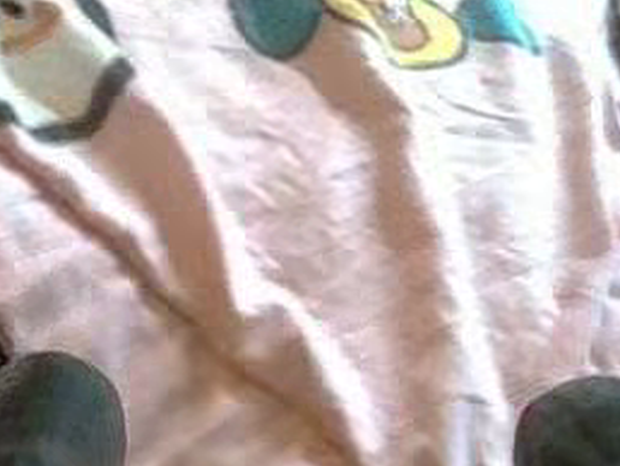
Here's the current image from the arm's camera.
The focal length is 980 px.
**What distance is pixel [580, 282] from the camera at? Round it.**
Around 38 centimetres.

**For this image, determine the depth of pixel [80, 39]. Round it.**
Around 39 centimetres.

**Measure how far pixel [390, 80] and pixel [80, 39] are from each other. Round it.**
Around 13 centimetres.

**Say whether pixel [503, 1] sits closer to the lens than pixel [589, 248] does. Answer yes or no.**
No.

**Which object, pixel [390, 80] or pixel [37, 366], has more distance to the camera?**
Pixel [390, 80].

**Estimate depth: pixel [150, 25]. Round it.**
Around 43 centimetres.

